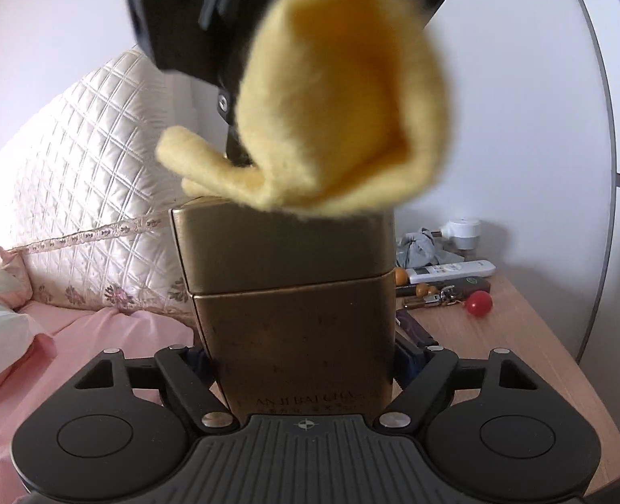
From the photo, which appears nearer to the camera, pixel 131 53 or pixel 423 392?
pixel 423 392

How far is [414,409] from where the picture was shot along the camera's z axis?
0.205 ft

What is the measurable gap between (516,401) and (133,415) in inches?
3.66

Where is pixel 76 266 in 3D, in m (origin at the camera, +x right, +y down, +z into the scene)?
(-0.484, 0.027, 0.491)

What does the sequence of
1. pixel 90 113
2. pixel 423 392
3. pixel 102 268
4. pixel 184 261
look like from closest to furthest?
pixel 423 392 < pixel 184 261 < pixel 90 113 < pixel 102 268

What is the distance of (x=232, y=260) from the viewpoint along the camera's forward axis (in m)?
0.088

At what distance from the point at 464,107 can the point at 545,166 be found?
202mm

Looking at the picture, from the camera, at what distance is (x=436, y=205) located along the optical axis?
51.7 centimetres

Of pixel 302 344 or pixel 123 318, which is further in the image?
pixel 123 318

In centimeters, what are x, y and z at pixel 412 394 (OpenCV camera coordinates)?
(2.7, 3.7, 6.9)

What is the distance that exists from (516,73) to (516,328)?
0.466 m

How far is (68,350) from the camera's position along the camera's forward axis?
0.319m

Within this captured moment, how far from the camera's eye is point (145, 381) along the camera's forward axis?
8.1 centimetres

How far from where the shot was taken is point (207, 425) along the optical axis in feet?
0.186

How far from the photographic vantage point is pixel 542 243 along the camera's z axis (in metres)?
0.484

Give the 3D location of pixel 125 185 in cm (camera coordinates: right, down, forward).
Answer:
(-29.4, -10.7, 41.2)

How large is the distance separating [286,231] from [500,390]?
7.5cm

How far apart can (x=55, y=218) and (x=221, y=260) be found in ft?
2.125

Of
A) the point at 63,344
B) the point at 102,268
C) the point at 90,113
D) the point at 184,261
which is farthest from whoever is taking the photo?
the point at 102,268

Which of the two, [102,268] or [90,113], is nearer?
[90,113]

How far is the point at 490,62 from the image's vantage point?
0.404 m

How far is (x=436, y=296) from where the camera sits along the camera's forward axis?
36.1 cm

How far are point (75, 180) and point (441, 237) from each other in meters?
0.668
